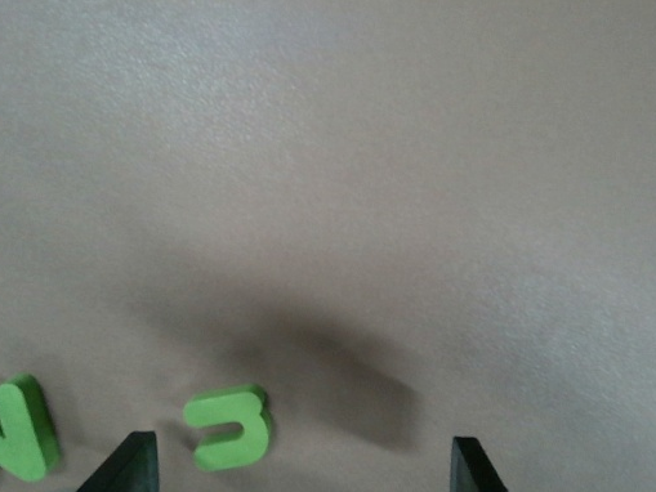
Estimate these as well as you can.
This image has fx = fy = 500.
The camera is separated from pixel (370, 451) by 16.2 cm.
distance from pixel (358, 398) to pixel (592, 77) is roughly 12.4 cm
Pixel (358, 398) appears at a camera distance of 16.0 cm.
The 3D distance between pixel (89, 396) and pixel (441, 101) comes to 14.2 cm.
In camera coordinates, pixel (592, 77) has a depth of 15.3 cm.
